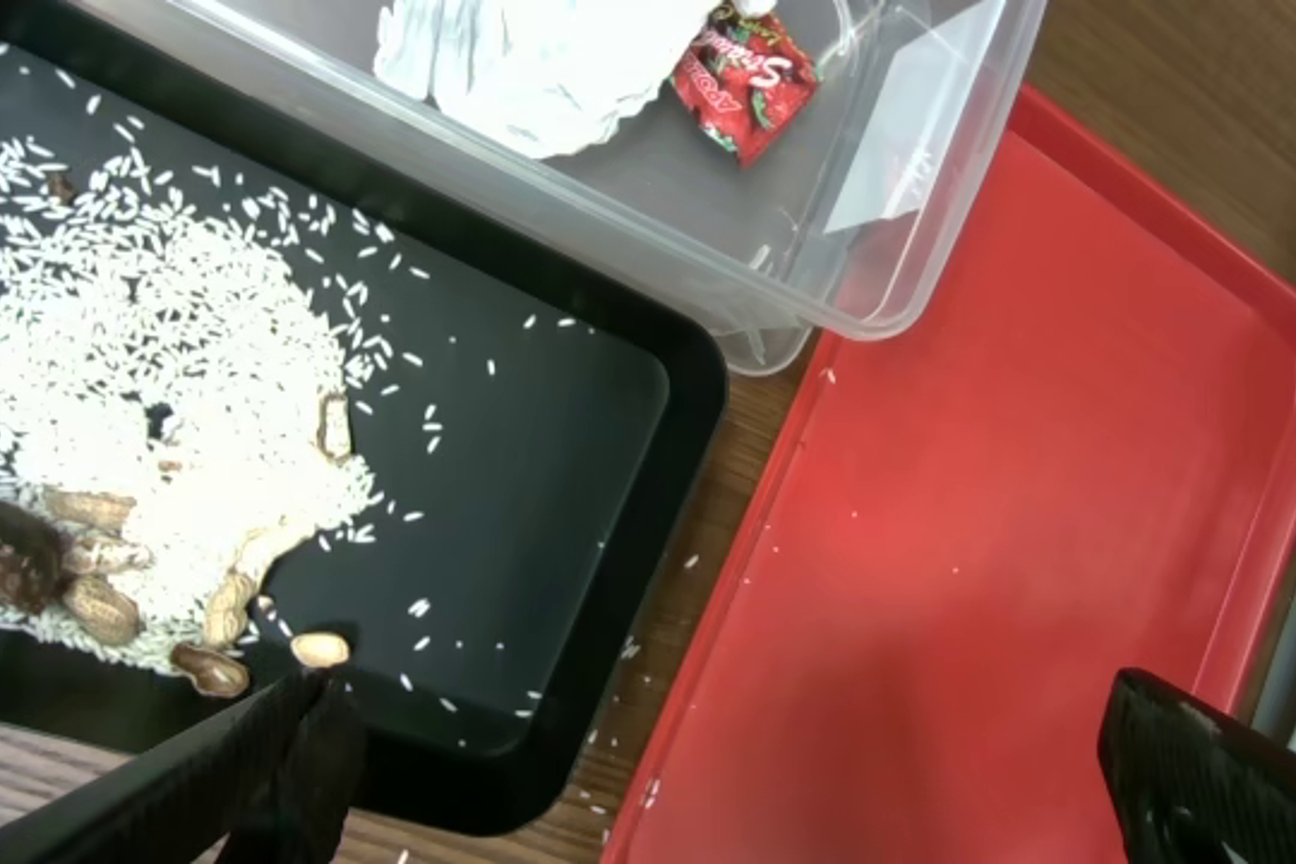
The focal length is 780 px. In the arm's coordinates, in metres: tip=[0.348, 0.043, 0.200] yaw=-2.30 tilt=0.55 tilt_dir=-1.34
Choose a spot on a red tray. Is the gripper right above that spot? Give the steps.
Red tray: pixel (1021, 526)
Spot straight below the gripper: (544, 515)
Offset right in the picture ≈ 0.221 m
Offset up in the picture ≈ -0.013 m
Picture right, in the arm's axes = (cos(yaw), sin(yaw)) = (cos(-2.30), sin(-2.30)) = (-0.666, -0.746)
Picture up, in the arm's axes = (-sin(yaw), cos(yaw)) = (0.746, -0.666)
Move = offset right × picture right + offset up × picture up = 0.221 × (-0.666, -0.746) + (-0.013) × (0.746, -0.666) = (-0.157, -0.156) m
Target = tip + move = (0.348, 0.043) + (-0.157, -0.156) = (0.191, -0.113) m
Length of the move = √((-0.157)² + (-0.156)²) = 0.221 m
Lined up (within 0.02 m)? 0.221 ≥ 0.02, so no
